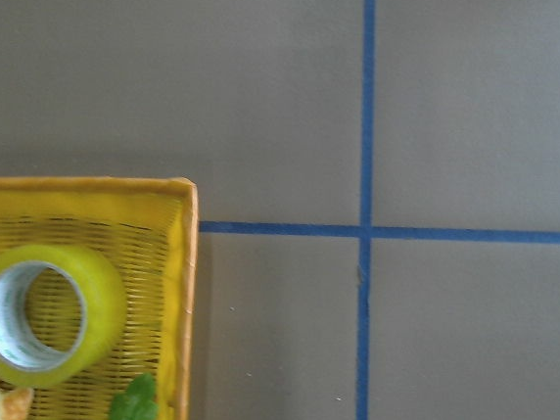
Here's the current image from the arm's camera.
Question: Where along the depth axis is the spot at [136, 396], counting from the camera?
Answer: 0.373 m

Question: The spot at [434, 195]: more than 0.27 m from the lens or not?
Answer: Yes

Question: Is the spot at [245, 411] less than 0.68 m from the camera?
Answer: Yes

